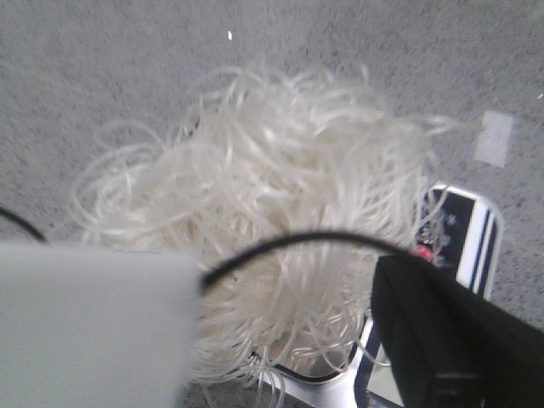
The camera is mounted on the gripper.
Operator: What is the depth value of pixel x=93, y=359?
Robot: 0.133 metres
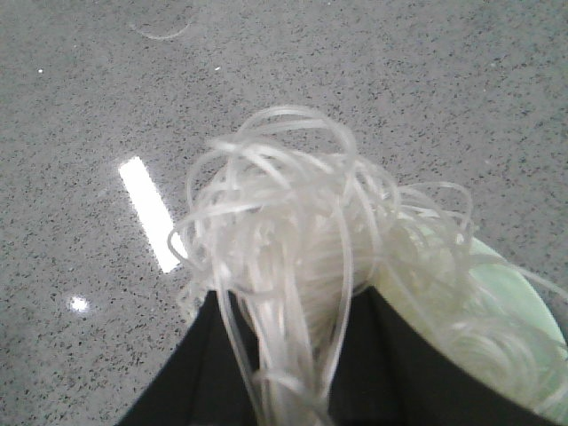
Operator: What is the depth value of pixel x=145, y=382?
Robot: 0.267 metres
